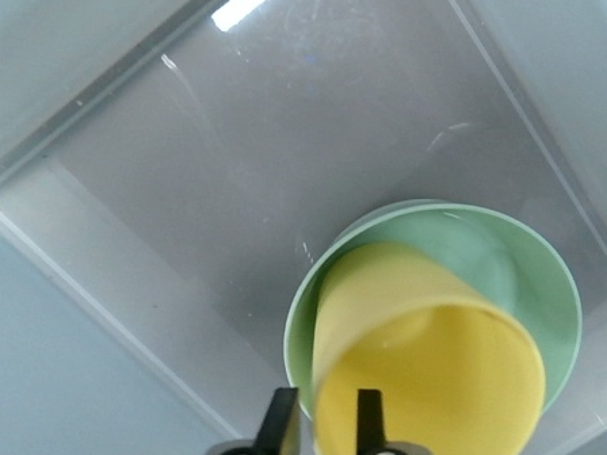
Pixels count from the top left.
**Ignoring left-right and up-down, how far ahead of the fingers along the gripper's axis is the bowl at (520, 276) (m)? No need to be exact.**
0.08 m.

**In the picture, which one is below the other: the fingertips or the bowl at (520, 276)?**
The fingertips.

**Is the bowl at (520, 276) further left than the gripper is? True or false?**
False.

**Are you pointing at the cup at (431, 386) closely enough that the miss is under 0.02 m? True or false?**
False.

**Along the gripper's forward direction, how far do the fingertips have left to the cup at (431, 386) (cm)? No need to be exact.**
5 cm.

